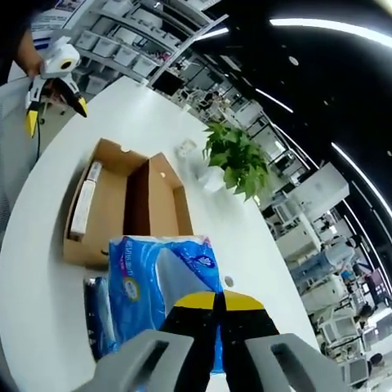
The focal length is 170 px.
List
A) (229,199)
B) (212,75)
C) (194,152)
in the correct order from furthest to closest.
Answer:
(212,75) → (194,152) → (229,199)

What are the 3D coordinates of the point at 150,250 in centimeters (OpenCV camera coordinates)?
(-3.7, 4.2, 12.9)

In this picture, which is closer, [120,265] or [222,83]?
[120,265]

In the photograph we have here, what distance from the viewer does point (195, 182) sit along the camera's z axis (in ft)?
2.497

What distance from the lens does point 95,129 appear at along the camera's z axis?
516mm

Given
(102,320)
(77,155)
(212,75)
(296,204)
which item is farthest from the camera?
(212,75)

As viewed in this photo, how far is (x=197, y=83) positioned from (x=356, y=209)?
7058 millimetres

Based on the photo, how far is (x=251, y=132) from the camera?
19.121 feet

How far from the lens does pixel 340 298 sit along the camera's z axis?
167.0 cm

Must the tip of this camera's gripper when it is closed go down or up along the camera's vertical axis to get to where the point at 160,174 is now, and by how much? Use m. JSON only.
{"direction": "up", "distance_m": 0.129}

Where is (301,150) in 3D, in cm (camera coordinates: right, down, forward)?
(358.1, -168.9, 501.9)

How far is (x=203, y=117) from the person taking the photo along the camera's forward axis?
522.6cm

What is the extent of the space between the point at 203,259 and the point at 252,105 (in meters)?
6.774

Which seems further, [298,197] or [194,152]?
[298,197]

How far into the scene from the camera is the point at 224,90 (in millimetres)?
5527

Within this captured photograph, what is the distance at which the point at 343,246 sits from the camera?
1.699 meters

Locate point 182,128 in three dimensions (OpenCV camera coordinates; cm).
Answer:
(-10.5, -47.5, 115.3)

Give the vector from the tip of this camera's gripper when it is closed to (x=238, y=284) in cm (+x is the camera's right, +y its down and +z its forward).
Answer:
(10.3, 22.0, 37.7)

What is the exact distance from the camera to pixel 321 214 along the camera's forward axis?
4205 millimetres

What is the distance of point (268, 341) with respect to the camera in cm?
4.4

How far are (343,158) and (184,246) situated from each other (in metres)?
4.799

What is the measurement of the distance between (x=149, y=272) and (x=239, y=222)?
2.434 ft

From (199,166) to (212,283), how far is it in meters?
0.829

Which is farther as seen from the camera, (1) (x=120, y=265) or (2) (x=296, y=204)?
(2) (x=296, y=204)

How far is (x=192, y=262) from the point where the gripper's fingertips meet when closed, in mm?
35

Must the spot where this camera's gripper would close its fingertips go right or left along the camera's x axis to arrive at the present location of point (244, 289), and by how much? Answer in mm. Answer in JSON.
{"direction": "right", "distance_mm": 123}

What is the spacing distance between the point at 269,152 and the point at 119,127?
5896mm
